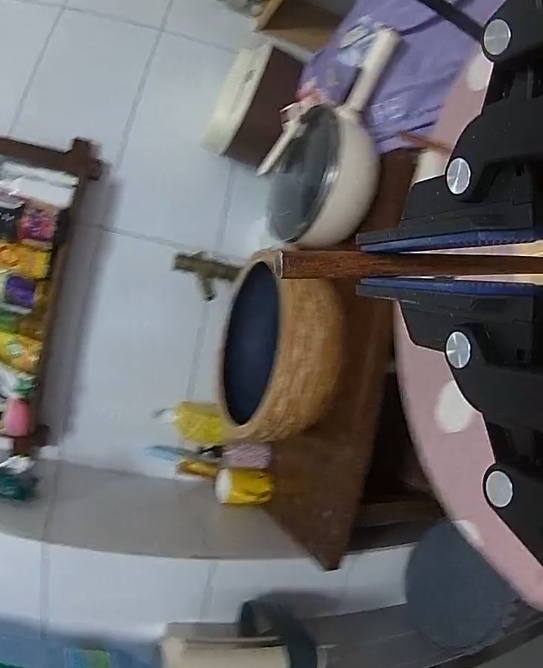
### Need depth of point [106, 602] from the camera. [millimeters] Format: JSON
{"estimate_mm": 676}

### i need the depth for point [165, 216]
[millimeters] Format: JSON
{"estimate_mm": 1073}

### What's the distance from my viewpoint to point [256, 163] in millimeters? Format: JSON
{"estimate_mm": 1015}

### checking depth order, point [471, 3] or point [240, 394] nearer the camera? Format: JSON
{"estimate": "point [471, 3]"}

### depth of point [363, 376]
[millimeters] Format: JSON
{"estimate_mm": 764}

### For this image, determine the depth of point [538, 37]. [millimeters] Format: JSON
{"estimate_mm": 46}

